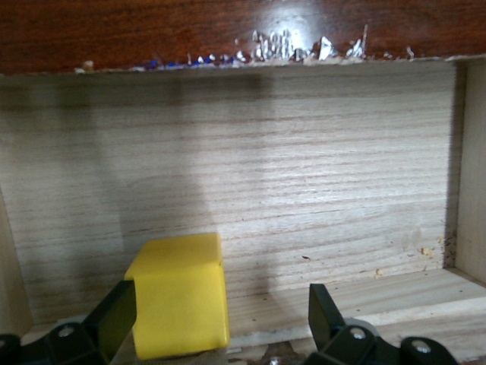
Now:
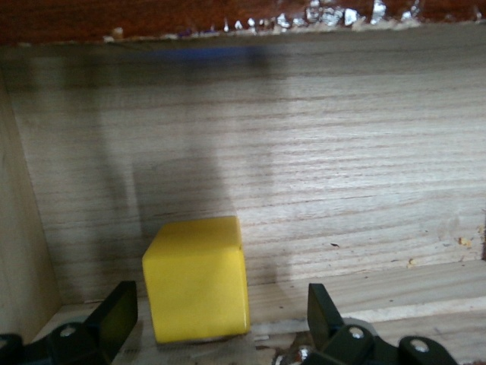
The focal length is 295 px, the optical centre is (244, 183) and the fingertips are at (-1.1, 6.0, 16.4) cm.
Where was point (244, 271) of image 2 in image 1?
[223, 285]
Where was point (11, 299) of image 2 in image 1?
out of view
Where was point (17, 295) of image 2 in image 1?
out of view
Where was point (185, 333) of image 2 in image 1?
[167, 348]
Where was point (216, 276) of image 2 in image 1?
[197, 291]
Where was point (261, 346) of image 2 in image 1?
[233, 359]
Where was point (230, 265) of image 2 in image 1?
[210, 280]
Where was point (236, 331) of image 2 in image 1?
[217, 344]
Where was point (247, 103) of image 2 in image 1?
[220, 124]
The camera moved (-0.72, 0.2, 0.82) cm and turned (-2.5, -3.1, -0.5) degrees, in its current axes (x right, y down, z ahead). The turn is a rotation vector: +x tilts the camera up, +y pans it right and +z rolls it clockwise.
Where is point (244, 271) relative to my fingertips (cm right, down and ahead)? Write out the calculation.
In image 1: (223, 285)
Lens distortion: small
Without the rotation = (223, 285) rotated by (2.5, 3.1, 0.5) degrees = (238, 270)
Shift in x = 238 − 244 = -6 px, too small to triangulate
Depth by eye ≈ 14.8 cm
Right of the camera = (x − centre x) × depth ÷ focal length = (244 − 244) × 14.8 ÷ 295 = 0.0 cm
Down from the camera = (y − centre y) × depth ÷ focal length = (271 − 183) × 14.8 ÷ 295 = 4.4 cm
From the fingertips = (right, down, depth) − fingertips = (0.0, 4.4, 14.8) − (-1.1, 6.0, 16.4) = (1.1, -1.6, -1.6) cm
Between the fingers? maybe
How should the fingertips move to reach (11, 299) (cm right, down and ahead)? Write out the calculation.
In image 1: out of view, so can't triangulate
Depth by eye ≈ 15.1 cm
Right of the camera ≈ -12.1 cm
Down from the camera ≈ 6.0 cm
From the fingertips = (right, down, depth) − fingertips = (-12.1, 6.0, 15.1) − (-1.1, 6.0, 16.4) = (-11.0, 0.0, -1.3) cm
Between the fingers? no
